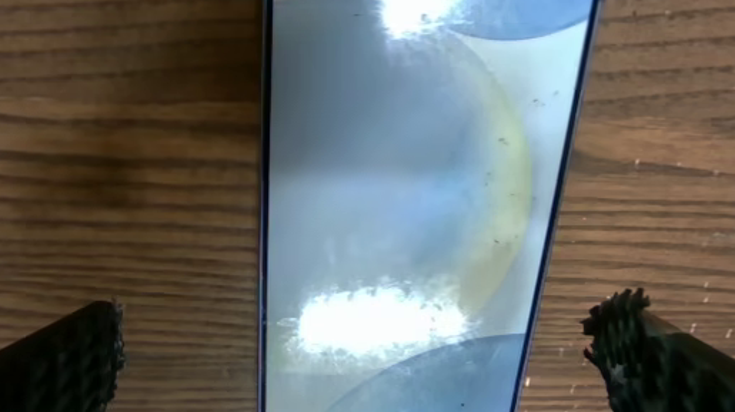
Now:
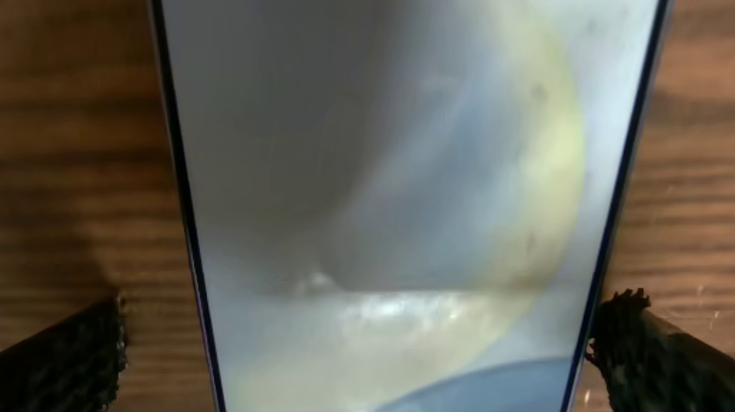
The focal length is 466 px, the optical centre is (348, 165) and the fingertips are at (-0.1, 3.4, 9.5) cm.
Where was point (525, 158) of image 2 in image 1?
[492, 183]
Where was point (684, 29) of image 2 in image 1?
[589, 111]
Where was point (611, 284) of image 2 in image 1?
[547, 284]
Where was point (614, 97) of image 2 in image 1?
[550, 148]
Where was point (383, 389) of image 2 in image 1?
[385, 355]
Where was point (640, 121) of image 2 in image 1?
[563, 170]
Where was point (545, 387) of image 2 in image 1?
[498, 367]
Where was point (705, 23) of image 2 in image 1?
[601, 109]
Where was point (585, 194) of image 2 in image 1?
[532, 212]
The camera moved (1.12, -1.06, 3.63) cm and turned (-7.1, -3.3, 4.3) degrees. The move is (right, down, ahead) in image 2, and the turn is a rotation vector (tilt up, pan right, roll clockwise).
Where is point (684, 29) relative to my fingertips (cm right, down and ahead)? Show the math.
Same point in image 1: (589, 111)
Lens distortion: small
Without the rotation = (589, 111) rotated by (7.1, 3.3, -4.3) degrees = (624, 28)
Parallax in x = 624 − 684 = -60 px
Pixels from centre = 624 − 348 = 276 px
Depth = (focal length × move right − pixels from centre × move ahead) / parallax = (466 × 1.12 − 276 × 3.63) / (-60) = (521.92 − 1001.88) / (-60) = -479.96 / (-60) = 8.0 cm
Right of the camera = (x − centre x) × depth / focal length = (684 − 348) × 8.0 / 466 = 5.8 cm
Down from the camera = (y − centre y) × depth / focal length = (29 − 165) × 8.0 / 466 = -2.3 cm
From the fingertips = (right, down, depth) − fingertips = (5.8, -2.3, 8.0) − (-0.1, 3.4, 9.5) = (5.9, -5.7, -1.5) cm
Is that point where the fingertips would close? no
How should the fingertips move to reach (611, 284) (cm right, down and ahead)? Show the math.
Same point in image 1: (547, 284)
Lens distortion: small
Without the rotation = (547, 284) rotated by (7.1, 3.3, -4.3) degrees = (581, 210)
Parallax in y = 210 − 284 = -74 px
Pixels from centre = 210 − 165 = 45 px
Depth = (focal length × move down − pixels from centre × move ahead) / parallax = (466 × (-1.06) − 45 × 3.63) / (-74) = (-493.96 − 163.35) / (-74) = -657.31 / (-74) = 8.9 cm
Right of the camera = (x − centre x) × depth / focal length = (611 − 348) × 8.9 / 466 = 5.0 cm
Down from the camera = (y − centre y) × depth / focal length = (284 − 165) × 8.9 / 466 = 2.3 cm
From the fingertips = (right, down, depth) − fingertips = (5.0, 2.3, 8.9) − (-0.1, 3.4, 9.5) = (5.1, -1.1, -0.6) cm
Is that point where the fingertips would close? no
